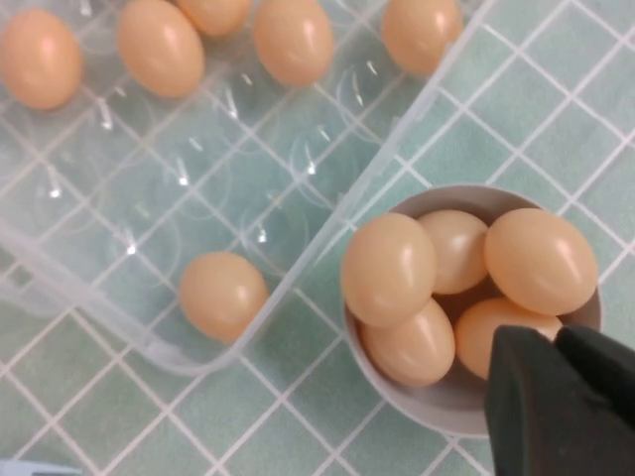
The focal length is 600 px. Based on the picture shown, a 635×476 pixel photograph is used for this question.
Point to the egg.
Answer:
(223,295)

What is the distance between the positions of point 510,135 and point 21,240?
27.5cm

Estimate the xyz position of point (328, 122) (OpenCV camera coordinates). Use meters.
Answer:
(0.010, -0.070, 0.339)

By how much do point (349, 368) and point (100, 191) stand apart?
6.57 inches

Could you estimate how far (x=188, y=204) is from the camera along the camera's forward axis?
0.331 meters

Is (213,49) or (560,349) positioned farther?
(213,49)

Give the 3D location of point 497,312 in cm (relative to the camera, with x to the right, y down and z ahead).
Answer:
(8.7, 3.1, 28.1)

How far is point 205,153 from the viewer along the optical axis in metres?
0.337

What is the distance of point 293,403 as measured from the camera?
30.6cm

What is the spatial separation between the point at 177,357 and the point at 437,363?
0.133m

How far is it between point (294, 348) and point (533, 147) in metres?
0.172

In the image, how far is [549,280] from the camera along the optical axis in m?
0.257

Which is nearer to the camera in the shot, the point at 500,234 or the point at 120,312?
the point at 500,234

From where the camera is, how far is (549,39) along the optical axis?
349mm

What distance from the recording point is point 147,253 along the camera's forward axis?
0.326 metres

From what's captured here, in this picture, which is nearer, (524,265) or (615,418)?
(615,418)

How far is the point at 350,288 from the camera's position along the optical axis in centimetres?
25.4

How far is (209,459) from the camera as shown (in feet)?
0.987
